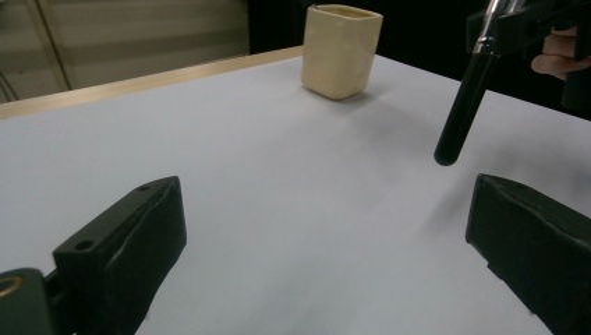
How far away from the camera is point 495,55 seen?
0.192m

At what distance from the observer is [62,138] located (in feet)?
0.953

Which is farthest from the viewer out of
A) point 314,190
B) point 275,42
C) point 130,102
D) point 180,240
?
point 275,42

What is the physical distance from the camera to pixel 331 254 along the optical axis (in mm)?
214

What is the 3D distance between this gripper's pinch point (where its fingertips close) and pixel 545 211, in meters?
0.065

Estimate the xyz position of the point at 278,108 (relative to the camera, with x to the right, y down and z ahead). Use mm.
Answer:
(-23, -77, 391)

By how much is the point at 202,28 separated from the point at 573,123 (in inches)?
62.81

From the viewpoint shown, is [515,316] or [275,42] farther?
[275,42]

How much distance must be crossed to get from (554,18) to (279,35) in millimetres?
1337

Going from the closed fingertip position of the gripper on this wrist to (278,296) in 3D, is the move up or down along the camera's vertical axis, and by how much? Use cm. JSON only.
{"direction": "down", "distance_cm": 7.1}

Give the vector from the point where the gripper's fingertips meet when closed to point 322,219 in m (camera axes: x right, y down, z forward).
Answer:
(0.012, 0.034, 0.127)

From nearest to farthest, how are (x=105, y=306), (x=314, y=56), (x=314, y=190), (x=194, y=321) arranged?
(x=105, y=306) < (x=194, y=321) < (x=314, y=190) < (x=314, y=56)

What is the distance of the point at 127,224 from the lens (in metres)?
0.066

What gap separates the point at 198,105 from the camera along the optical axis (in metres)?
0.374

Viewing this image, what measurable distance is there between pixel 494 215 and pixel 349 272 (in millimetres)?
136

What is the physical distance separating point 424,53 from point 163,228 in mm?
1086

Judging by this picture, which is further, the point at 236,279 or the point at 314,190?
the point at 314,190

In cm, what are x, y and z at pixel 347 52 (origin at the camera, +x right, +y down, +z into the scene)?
(6.5, -14.4, 37.8)

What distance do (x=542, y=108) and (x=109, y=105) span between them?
0.631 meters

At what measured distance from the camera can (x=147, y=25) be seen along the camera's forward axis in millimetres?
1379

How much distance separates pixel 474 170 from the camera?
1.047ft

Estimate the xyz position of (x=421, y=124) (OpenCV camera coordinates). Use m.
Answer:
(0.163, -0.056, 0.392)

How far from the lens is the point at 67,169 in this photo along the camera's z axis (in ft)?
0.842

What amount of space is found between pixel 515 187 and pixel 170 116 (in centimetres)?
34.0

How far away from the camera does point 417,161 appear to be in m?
0.322

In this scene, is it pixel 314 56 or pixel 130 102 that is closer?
pixel 130 102

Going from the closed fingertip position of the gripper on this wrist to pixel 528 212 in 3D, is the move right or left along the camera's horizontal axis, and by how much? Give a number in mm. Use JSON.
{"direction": "right", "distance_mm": 45}
